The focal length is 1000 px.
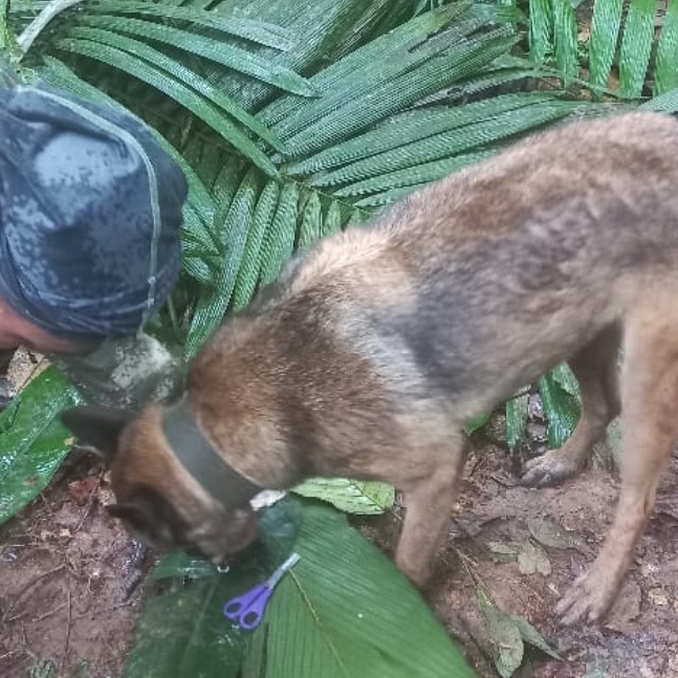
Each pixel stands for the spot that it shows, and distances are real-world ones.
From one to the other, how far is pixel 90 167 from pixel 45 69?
223 centimetres

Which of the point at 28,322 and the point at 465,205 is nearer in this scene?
the point at 28,322

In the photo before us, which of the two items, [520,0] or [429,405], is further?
[520,0]

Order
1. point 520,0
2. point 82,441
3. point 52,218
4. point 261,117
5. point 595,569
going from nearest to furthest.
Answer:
point 52,218 < point 82,441 < point 595,569 < point 261,117 < point 520,0

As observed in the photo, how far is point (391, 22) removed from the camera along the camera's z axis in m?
4.32

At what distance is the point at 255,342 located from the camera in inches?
106

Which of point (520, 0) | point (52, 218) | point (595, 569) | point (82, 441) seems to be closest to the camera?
point (52, 218)

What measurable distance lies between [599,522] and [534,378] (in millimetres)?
748

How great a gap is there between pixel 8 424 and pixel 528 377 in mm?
1688

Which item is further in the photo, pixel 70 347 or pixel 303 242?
pixel 303 242

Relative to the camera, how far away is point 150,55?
12.8 ft

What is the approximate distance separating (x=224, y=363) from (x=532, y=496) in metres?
1.42

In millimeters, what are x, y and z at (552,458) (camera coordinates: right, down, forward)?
(751, 420, 3575)

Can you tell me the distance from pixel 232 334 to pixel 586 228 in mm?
995

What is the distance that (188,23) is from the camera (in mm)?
4100

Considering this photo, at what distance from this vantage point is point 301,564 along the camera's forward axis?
2.79 meters

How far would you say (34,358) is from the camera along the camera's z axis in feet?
12.5

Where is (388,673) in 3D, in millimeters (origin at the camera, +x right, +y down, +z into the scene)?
(118, 812, 2453)

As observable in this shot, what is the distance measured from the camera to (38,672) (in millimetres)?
2978

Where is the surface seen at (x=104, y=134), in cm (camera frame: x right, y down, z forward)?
(-45, -39, 189)

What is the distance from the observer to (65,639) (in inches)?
121

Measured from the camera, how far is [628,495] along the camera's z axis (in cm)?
308

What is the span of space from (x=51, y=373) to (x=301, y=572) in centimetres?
117
